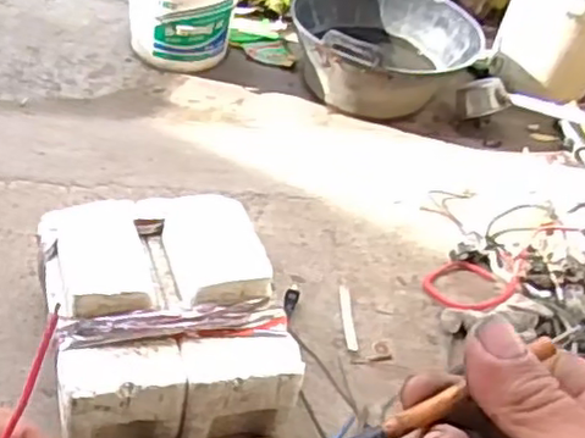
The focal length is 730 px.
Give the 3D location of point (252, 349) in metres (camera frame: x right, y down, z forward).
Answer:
(-0.044, 0.139, 0.783)

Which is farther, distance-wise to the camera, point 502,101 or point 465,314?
point 502,101

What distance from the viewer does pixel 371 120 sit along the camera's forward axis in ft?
4.842

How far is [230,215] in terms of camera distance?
865 mm

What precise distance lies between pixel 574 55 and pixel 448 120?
256 millimetres

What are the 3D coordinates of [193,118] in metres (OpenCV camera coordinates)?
(-0.189, -0.189, 1.390)

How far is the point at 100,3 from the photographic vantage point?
1606 millimetres

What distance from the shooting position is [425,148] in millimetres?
1388

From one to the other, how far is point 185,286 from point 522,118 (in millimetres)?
978

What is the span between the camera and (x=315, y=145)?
4.405 ft

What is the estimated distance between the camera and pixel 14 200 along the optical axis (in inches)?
41.16

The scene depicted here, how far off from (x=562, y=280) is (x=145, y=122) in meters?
0.723

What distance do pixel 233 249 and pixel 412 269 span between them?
0.372 m

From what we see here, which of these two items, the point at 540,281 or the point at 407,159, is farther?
the point at 407,159

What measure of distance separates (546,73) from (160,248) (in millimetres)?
1015

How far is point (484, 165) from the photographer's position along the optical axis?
52.58 inches

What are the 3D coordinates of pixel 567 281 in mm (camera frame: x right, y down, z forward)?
(366, 89, 1111)

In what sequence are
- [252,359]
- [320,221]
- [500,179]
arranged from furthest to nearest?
[500,179] → [320,221] → [252,359]

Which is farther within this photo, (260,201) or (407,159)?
(407,159)

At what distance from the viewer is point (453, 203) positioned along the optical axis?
1.233 meters

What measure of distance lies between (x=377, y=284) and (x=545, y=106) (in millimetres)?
691

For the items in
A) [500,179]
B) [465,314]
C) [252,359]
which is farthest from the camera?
[500,179]

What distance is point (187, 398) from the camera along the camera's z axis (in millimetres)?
743
